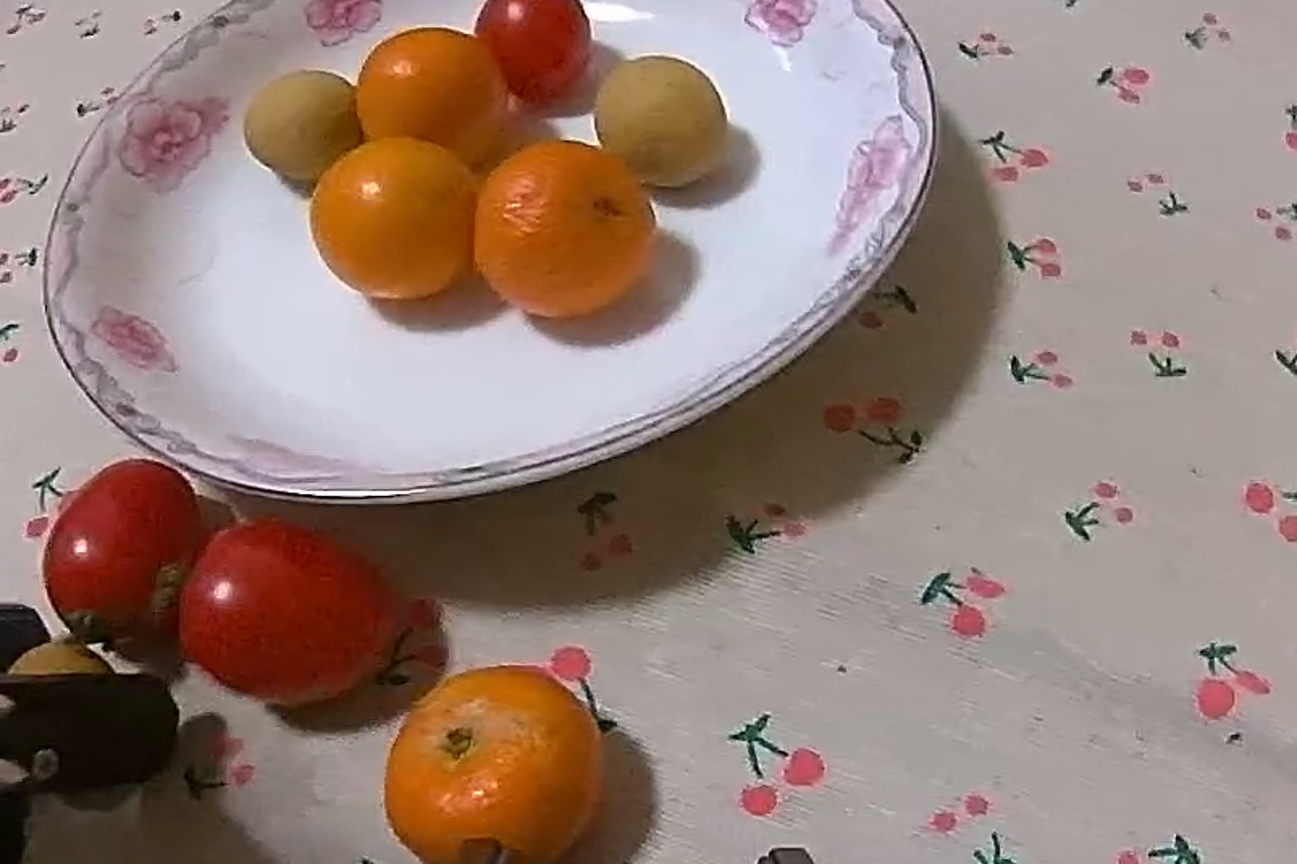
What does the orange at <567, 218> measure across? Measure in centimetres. 3.3 cm
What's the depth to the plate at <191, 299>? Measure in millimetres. 242 mm
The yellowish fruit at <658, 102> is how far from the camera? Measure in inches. 9.0 in
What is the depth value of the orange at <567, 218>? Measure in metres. 0.209 m
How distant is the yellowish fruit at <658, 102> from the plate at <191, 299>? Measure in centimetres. 10.7 cm
